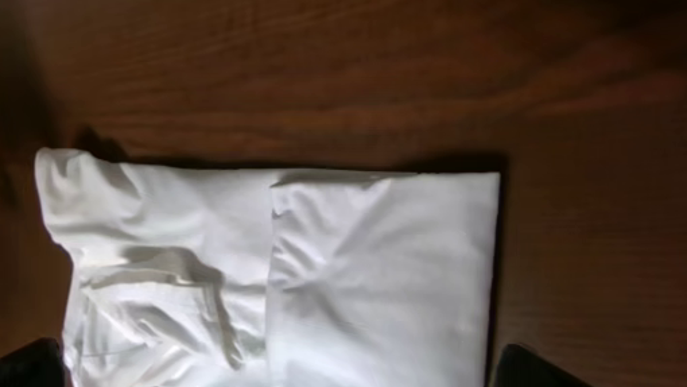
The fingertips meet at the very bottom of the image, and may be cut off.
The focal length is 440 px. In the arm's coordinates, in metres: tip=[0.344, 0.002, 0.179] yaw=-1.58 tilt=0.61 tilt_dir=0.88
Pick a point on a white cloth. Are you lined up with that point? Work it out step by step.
White cloth: pixel (280, 286)
Where the gripper would land if it went straight down: (431, 261)
Error right in the image: about -0.099 m
Error up in the image: about -0.025 m
Image right, in the arm's axes = (cos(yaw), sin(yaw)) = (cos(-1.58), sin(-1.58)) = (-0.009, -1.000)
Image up, in the arm's axes = (-sin(yaw), cos(yaw)) = (1.000, -0.009)
Move = error right * image right + error up * image up = -0.099 * (-0.009, -1.000) + (-0.025) * (1.000, -0.009) = (-0.024, 0.099) m
Goal = tip + move = (0.344, 0.002) + (-0.024, 0.099) = (0.320, 0.101) m
Length of the move = sqrt((-0.024)^2 + 0.099^2) = 0.102 m
Lined up (within 0.02 m)? 0.102 >= 0.02, so no
